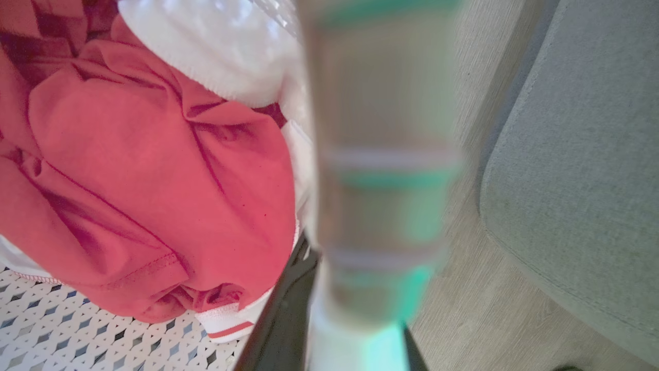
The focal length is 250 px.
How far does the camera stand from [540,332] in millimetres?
469

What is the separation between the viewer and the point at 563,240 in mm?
191

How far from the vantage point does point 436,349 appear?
1.606 feet

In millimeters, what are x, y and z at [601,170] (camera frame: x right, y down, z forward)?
(188, -10, 168)

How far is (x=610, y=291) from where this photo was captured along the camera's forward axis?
6.38 inches

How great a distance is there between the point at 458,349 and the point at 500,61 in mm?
515

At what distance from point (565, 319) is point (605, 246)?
0.448 m

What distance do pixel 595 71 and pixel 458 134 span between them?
0.192m

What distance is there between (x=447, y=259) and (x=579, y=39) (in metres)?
0.343

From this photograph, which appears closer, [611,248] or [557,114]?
[611,248]

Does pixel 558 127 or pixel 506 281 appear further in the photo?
pixel 506 281

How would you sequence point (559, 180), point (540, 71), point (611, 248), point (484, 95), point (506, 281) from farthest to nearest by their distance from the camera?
point (506, 281)
point (484, 95)
point (540, 71)
point (559, 180)
point (611, 248)

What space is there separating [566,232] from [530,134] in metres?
0.094

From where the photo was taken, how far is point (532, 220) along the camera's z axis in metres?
0.219

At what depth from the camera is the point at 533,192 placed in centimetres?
21.8

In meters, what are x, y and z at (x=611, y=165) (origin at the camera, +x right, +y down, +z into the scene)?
(0.191, -0.013, 0.163)

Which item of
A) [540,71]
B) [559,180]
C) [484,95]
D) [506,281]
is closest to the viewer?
[559,180]

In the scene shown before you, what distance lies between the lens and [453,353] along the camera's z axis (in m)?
0.491

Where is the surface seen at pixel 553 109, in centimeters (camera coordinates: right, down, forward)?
(19.7, -6.6, 21.6)

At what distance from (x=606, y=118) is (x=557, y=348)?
0.540 m

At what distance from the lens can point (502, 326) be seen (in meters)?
0.469

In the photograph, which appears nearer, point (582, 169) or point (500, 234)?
point (582, 169)

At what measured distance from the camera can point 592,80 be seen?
0.190 m
